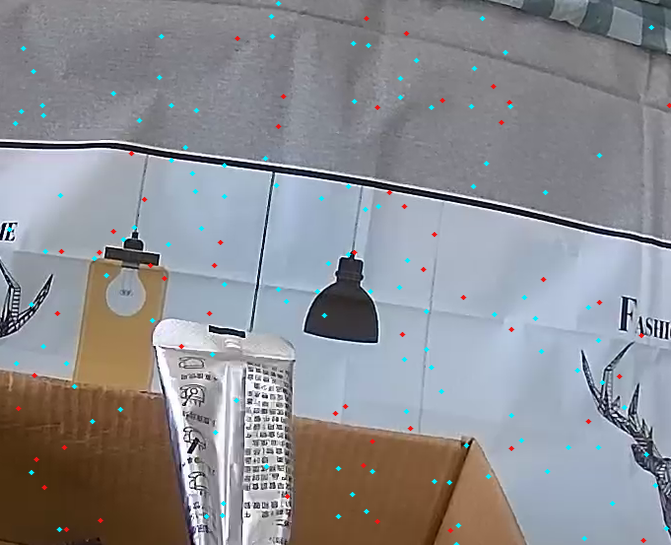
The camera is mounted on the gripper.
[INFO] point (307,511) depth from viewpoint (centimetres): 34.3
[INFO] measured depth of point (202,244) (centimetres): 55.2
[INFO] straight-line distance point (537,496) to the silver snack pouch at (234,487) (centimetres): 45.4
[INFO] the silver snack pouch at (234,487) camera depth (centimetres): 12.9
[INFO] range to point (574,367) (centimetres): 57.8
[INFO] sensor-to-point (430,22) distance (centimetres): 57.8
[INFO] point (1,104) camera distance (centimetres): 52.9
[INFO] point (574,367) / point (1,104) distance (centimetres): 50.1
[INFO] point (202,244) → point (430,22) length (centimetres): 25.8
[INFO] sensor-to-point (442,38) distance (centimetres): 58.0
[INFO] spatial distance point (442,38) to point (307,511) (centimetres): 40.1
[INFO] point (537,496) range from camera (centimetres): 52.9
